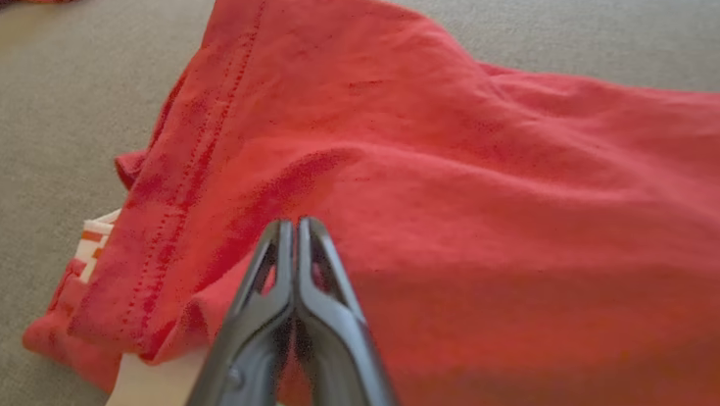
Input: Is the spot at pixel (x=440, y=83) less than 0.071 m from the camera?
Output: no
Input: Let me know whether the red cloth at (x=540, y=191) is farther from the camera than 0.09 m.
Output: yes
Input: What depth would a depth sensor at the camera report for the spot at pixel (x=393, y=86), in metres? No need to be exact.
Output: 0.15
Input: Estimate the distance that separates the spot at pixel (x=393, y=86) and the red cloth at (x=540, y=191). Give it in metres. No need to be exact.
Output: 0.05
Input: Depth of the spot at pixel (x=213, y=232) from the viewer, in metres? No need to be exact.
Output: 0.13
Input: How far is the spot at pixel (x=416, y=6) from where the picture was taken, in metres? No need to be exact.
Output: 0.26
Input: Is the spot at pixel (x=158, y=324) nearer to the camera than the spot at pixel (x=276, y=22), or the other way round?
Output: spot at pixel (x=158, y=324)
